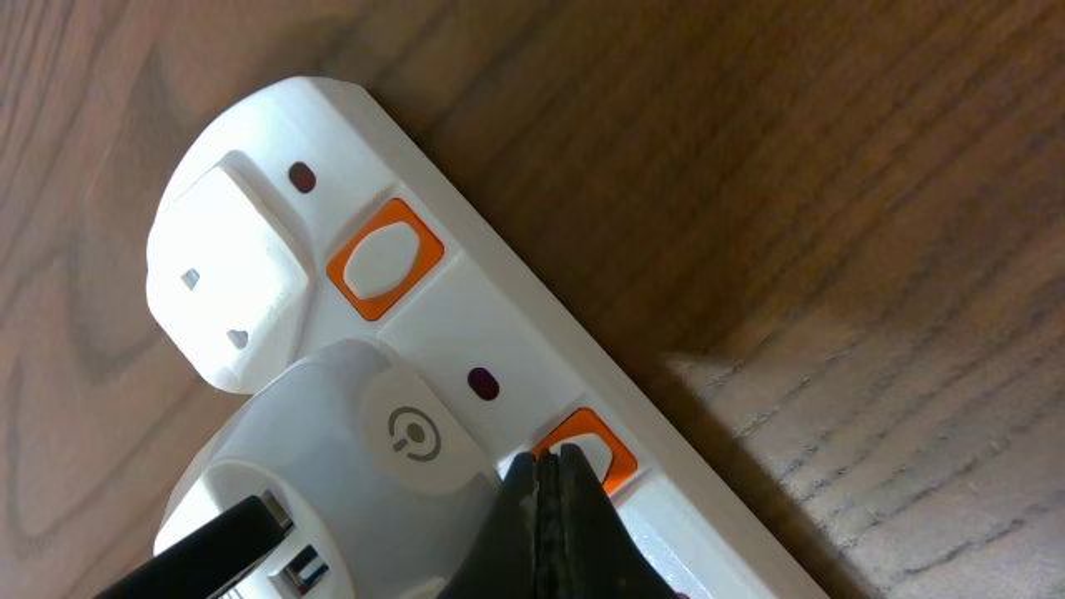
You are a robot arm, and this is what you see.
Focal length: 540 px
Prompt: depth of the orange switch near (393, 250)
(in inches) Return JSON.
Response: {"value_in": 4.1}

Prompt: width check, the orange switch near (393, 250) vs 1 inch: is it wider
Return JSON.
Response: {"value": false}

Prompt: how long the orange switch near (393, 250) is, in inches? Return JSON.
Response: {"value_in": 0.8}

